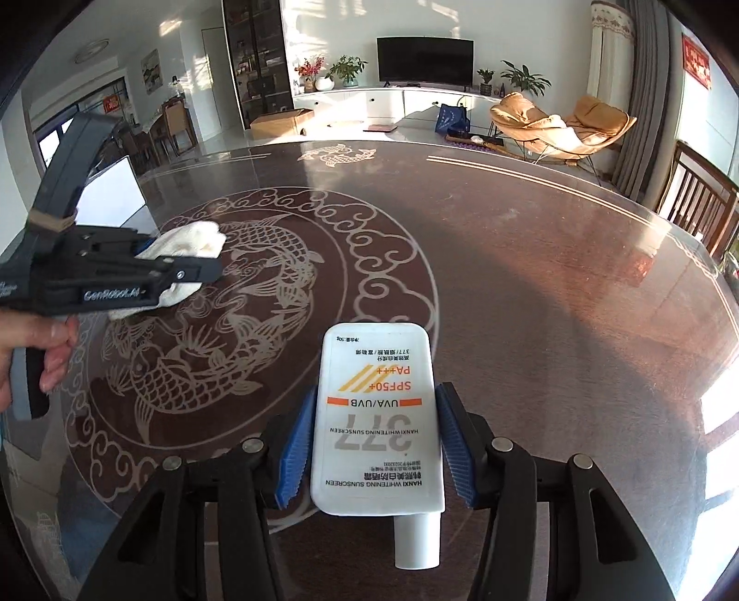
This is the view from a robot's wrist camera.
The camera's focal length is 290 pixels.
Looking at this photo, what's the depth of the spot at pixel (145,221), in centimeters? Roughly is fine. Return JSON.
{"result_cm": 29}
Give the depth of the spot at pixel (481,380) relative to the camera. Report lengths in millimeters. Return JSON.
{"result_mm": 129}
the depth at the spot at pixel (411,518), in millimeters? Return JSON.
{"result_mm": 79}
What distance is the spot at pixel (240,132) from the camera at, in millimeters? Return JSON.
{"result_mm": 2922}
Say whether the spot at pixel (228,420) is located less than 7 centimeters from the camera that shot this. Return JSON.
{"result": false}
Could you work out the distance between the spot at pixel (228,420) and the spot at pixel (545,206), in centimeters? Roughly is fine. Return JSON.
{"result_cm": 32}
